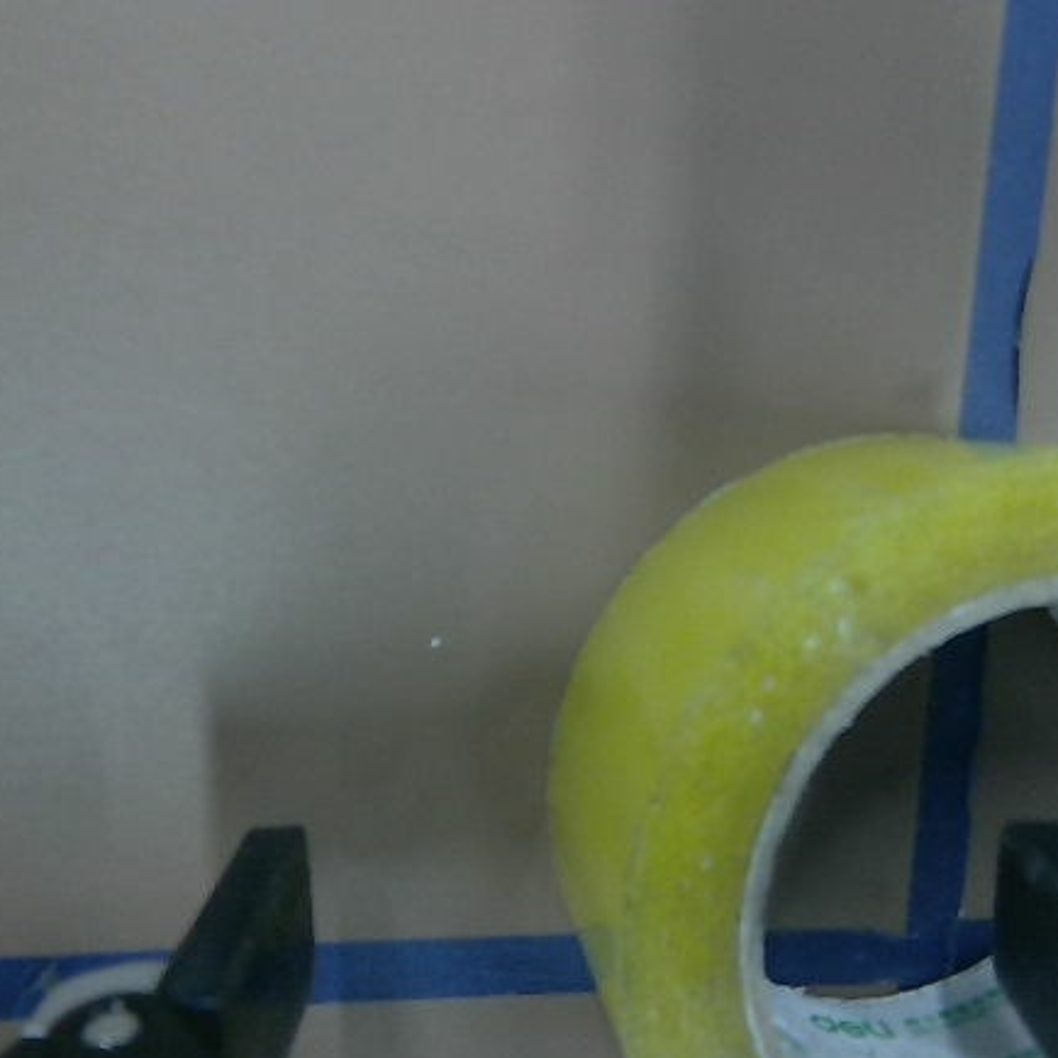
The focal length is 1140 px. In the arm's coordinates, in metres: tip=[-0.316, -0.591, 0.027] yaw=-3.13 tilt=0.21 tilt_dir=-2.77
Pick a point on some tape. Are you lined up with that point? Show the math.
Tape: at (849, 559)
Going straight down, the gripper lands at: (650, 858)
Error right in the image ≈ 0.016 m
Error up in the image ≈ 0.045 m
Image right, in the arm's axes = (cos(yaw), sin(yaw)) = (cos(-3.13), sin(-3.13)) = (-1.000, -0.012)
Image up, in the arm's axes = (-sin(yaw), cos(yaw)) = (0.012, -1.000)
Move = error right · image right + error up · image up = 0.016 · (-1.000, -0.012) + 0.045 · (0.012, -1.000) = (-0.015, -0.045) m
New position = tip + move = (-0.316, -0.591) + (-0.015, -0.045) = (-0.331, -0.636) m
Distance to move = √((-0.015)² + (-0.045)²) = 0.047 m
Lined up (within 0.02 m)? 0.047 ≥ 0.02, so no
